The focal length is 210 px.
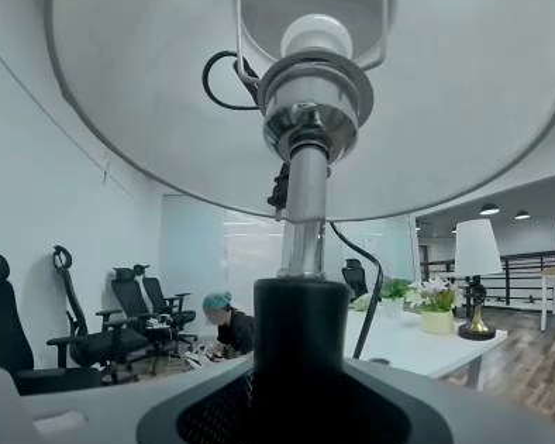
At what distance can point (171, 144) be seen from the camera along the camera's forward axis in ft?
0.452

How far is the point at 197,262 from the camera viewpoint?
329.2 centimetres

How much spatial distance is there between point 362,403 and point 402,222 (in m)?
5.240

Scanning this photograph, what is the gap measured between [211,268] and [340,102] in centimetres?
347.8

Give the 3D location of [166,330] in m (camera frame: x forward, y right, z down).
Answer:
(1.905, -1.160, 1.062)

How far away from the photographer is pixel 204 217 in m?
3.531

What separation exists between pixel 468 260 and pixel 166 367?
2552 mm

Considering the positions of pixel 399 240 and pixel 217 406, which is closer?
pixel 217 406

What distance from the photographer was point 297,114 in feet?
0.323

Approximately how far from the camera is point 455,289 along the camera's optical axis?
0.538 m

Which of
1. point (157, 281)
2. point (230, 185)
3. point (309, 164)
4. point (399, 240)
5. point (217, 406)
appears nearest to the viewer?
point (217, 406)

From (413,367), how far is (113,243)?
2.851 metres

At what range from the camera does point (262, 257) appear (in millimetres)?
3533

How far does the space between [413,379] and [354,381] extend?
0.024 m

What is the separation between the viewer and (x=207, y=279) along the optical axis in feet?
10.647

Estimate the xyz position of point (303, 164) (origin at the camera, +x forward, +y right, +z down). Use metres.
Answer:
(0.100, 0.012, -0.027)

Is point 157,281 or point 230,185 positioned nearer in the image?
point 230,185

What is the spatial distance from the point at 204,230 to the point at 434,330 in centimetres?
340.0

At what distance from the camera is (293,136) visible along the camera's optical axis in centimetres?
10.5

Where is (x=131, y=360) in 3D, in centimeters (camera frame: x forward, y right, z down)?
(182.9, -165.2, 142.7)

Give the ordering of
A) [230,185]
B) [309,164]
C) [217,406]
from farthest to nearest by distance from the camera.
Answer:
[230,185] > [309,164] > [217,406]

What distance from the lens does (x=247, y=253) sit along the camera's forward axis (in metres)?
3.508

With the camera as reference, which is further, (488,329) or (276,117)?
(488,329)
